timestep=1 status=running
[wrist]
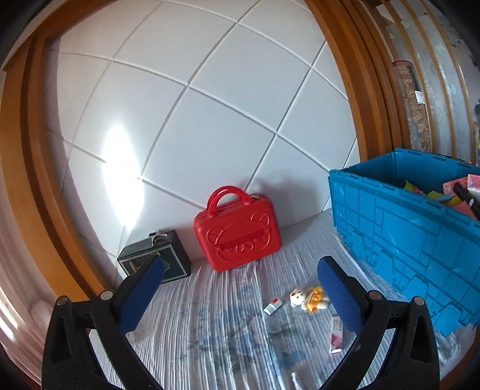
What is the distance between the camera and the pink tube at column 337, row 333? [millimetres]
302
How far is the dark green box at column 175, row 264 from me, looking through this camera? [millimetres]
677
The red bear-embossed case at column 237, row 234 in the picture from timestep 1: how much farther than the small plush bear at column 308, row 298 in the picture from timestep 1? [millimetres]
197
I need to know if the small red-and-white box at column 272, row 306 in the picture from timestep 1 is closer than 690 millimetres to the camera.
yes
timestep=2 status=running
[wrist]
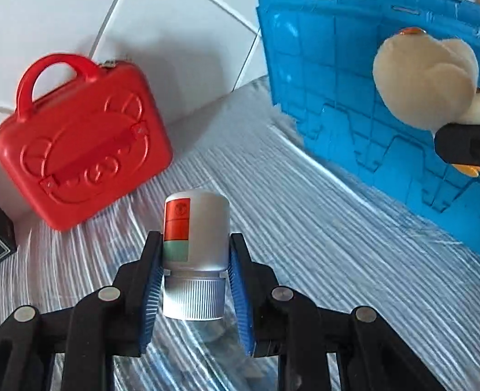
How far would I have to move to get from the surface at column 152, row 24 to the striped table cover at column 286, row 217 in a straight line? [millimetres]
497
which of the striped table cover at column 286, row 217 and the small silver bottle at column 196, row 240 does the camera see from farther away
striped table cover
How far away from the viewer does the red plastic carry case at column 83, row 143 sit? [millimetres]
391
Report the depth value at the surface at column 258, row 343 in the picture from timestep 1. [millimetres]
365
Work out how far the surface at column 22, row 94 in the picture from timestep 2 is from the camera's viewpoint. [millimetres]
313
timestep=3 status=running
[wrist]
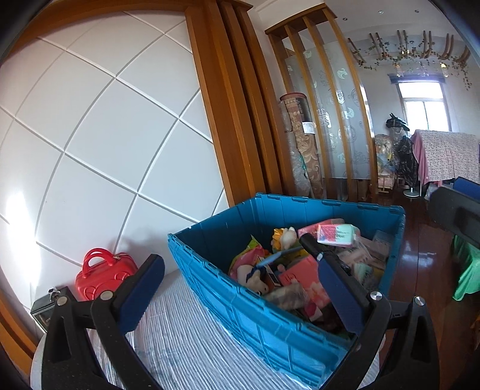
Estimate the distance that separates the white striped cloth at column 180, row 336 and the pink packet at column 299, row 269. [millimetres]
460
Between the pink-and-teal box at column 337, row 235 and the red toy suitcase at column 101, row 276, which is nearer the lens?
pink-and-teal box
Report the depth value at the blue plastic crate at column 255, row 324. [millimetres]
216
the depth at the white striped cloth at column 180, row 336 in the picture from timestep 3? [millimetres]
470
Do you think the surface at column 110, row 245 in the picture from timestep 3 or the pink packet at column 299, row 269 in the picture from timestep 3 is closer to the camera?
pink packet at column 299, row 269 in the picture from timestep 3
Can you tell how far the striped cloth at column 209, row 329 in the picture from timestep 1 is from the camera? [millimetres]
439
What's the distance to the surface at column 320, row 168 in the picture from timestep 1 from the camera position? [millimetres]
818
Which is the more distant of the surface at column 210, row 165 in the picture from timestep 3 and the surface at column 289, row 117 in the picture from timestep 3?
surface at column 289, row 117 in the picture from timestep 3
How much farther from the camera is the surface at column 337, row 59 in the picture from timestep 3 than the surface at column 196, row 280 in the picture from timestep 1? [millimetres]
277
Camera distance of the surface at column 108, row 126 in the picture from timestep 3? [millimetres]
610
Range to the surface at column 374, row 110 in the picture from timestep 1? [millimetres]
656
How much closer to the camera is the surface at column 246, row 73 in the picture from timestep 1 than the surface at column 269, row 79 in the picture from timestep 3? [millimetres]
357
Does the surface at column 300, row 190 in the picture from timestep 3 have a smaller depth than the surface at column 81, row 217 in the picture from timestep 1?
no
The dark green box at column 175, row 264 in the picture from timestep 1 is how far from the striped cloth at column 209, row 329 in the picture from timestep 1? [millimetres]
317
